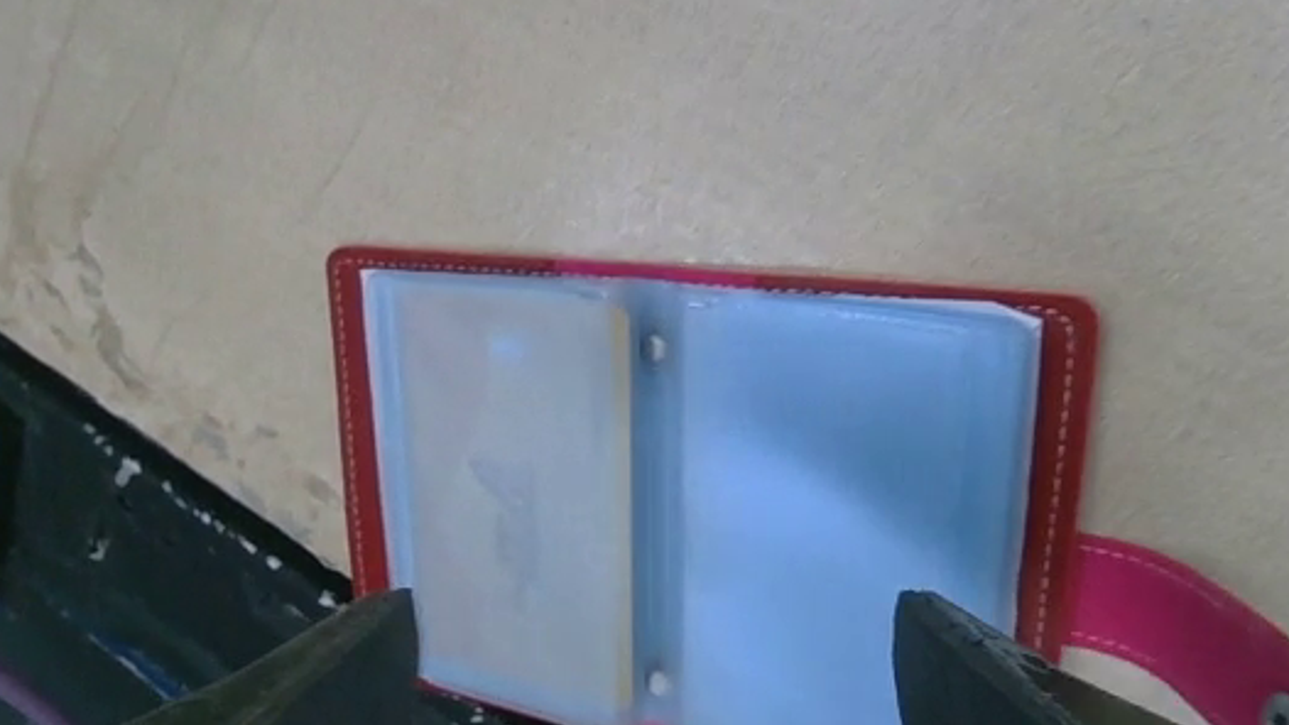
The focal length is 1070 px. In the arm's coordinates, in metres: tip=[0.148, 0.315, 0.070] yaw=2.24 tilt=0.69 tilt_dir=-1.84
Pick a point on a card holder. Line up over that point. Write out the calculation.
Card holder: at (836, 476)
Where the gripper would land: (793, 509)
Gap right in the image ≈ 0.008 m
Gap up in the image ≈ 0.007 m
Image right, in the arm's axes = (cos(yaw), sin(yaw)) = (cos(2.24), sin(2.24)) = (-0.620, 0.784)
Image up, in the arm's axes = (-sin(yaw), cos(yaw)) = (-0.784, -0.620)
Move = gap right × image right + gap up × image up = 0.008 × (-0.620, 0.784) + 0.007 × (-0.784, -0.620) = (-0.010, 0.002) m
Target = tip + move = (0.148, 0.315) + (-0.010, 0.002) = (0.138, 0.317) m
Distance to move = √((-0.010)² + 0.002²) = 0.010 m
Already lined up (within 0.02 m)? 0.010 < 0.02, so yes
